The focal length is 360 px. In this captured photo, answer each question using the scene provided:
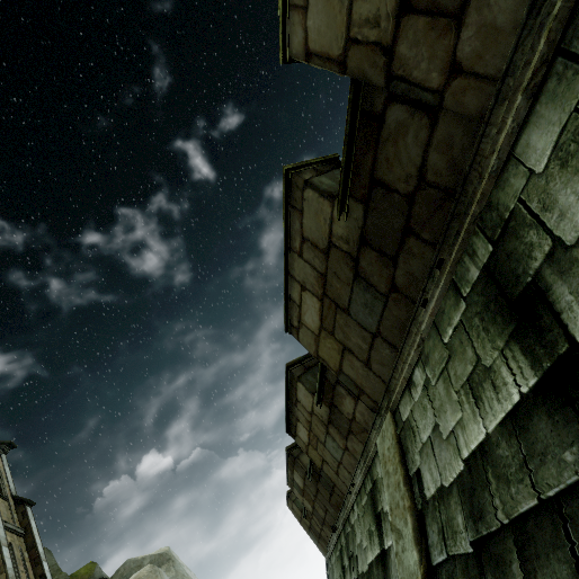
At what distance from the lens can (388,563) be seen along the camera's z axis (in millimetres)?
4049

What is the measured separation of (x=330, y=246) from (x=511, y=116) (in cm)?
215

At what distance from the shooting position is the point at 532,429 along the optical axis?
1.63 meters

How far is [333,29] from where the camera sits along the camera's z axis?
2.46m

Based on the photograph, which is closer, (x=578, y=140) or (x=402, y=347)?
(x=578, y=140)

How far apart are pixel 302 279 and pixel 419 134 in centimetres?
240

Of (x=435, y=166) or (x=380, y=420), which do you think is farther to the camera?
(x=380, y=420)

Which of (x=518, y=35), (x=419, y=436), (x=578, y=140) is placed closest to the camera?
(x=578, y=140)

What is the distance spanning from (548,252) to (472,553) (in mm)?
1865

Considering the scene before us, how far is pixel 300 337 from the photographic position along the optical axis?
17.3 ft

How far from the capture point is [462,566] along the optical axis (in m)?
2.26

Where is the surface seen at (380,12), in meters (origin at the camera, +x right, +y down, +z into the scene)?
(0.56, -1.69, 2.15)

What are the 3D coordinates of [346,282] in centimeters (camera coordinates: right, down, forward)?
(60, -8, 373)

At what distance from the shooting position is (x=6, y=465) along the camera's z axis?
2526cm

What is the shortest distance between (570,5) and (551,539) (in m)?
2.15

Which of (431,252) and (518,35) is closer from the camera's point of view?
(518,35)

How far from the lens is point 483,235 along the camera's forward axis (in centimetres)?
198

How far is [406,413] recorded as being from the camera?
3343mm

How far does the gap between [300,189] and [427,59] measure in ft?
5.82

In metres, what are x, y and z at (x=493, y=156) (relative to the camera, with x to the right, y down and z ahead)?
(1.08, -0.70, 1.84)

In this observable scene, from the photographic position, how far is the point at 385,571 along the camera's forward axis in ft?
13.5

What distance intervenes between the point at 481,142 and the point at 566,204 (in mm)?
786

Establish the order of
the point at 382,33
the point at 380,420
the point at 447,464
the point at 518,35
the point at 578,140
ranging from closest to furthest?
the point at 578,140 → the point at 518,35 → the point at 382,33 → the point at 447,464 → the point at 380,420
